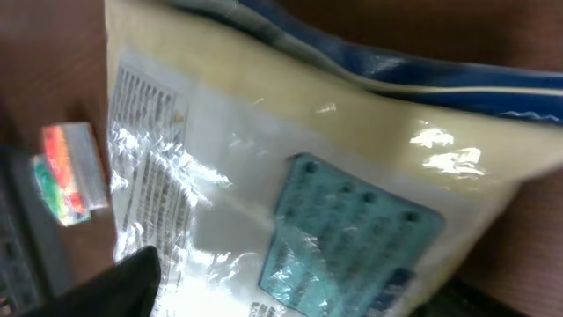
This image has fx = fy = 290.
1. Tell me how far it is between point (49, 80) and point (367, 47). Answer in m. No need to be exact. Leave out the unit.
0.33
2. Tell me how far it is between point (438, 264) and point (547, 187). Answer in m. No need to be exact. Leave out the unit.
0.03
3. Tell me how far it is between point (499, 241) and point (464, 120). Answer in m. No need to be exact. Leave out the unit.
0.04
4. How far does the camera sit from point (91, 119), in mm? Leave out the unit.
243
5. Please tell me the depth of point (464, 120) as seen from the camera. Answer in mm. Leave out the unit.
63
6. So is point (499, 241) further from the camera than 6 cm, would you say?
Yes
